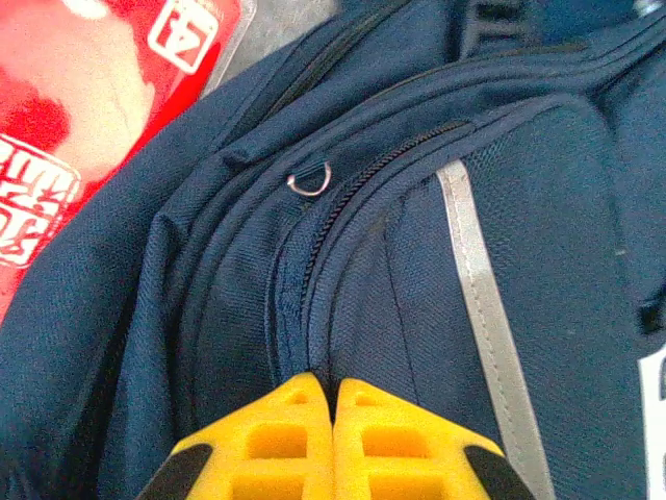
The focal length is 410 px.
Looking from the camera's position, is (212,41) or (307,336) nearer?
(307,336)

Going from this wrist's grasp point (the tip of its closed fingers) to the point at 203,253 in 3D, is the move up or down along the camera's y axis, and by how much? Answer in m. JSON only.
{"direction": "up", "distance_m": 0.033}

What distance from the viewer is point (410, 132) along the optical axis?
0.138 m

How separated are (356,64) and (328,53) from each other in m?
0.011

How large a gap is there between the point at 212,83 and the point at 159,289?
0.266ft

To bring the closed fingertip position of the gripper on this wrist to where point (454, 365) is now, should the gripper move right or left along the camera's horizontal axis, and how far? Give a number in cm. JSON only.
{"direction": "right", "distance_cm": 3.7}

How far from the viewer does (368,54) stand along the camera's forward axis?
15.0 centimetres

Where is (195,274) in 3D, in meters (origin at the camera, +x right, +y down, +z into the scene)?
(-0.041, 0.008, 0.117)

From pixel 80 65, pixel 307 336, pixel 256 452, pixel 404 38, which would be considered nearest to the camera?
pixel 256 452

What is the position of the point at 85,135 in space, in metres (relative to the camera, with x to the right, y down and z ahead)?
(-0.081, -0.036, 0.130)

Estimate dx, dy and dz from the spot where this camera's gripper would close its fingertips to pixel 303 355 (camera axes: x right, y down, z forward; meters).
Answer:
(-0.009, -0.008, 0.008)

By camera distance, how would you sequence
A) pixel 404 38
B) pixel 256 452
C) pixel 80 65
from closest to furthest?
pixel 256 452 → pixel 80 65 → pixel 404 38

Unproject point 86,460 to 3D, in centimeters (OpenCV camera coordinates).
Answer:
(-7.0, 6.0, 11.3)

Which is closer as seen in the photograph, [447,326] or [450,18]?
[447,326]

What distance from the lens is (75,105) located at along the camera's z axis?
128 millimetres

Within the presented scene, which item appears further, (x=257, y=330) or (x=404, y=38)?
(x=404, y=38)

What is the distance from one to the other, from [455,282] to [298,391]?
6.8 centimetres

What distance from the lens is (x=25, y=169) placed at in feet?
0.403

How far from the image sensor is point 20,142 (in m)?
0.122

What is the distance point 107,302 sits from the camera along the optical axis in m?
0.115

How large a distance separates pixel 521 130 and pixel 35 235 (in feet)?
0.536

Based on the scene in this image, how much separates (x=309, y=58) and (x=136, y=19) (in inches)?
2.31

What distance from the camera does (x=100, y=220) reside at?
0.378ft

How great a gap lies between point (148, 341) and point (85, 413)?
0.028m

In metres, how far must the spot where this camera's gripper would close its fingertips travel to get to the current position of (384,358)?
0.024

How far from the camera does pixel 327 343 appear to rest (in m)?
0.100

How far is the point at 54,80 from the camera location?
126 millimetres
